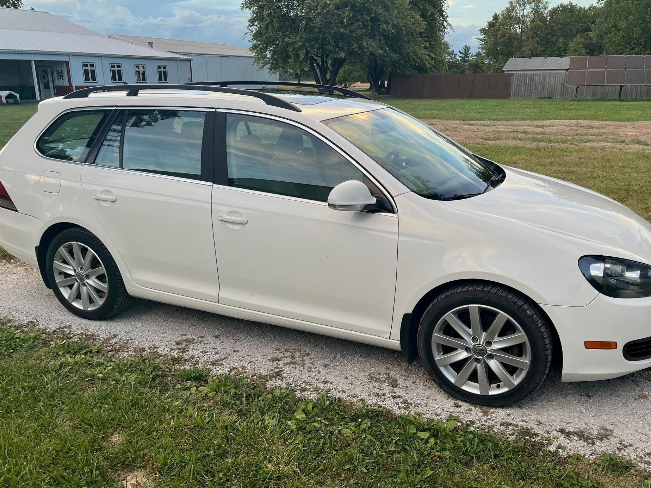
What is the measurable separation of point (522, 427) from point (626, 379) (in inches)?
38.1

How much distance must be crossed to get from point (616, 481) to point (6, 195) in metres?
4.74

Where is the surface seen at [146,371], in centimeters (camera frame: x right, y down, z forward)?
(-116, 83, 359)

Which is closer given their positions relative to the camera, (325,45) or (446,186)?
(446,186)

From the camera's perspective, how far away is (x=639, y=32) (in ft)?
179

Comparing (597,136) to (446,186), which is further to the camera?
(597,136)

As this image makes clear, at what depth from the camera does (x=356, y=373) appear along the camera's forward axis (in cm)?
363

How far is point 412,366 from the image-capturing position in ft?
12.2

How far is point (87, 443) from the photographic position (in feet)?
9.35

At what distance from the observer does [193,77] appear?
56426 mm

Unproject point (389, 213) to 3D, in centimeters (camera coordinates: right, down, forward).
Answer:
(38, -18, 323)

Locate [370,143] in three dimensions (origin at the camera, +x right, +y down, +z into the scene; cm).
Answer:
(30, -66, 360)

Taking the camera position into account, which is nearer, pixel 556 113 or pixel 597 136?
pixel 597 136

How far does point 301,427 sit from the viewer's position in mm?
3017

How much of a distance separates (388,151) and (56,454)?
256 centimetres

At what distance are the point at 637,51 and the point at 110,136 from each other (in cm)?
6282

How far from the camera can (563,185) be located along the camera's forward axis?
4169 millimetres

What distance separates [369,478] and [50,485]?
1494 millimetres

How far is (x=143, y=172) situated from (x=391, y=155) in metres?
1.80

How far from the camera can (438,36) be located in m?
55.1

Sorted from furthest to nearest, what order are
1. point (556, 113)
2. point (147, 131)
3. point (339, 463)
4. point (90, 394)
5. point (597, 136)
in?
point (556, 113) > point (597, 136) > point (147, 131) > point (90, 394) > point (339, 463)

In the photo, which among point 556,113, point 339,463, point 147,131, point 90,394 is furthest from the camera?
point 556,113

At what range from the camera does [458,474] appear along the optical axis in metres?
2.61
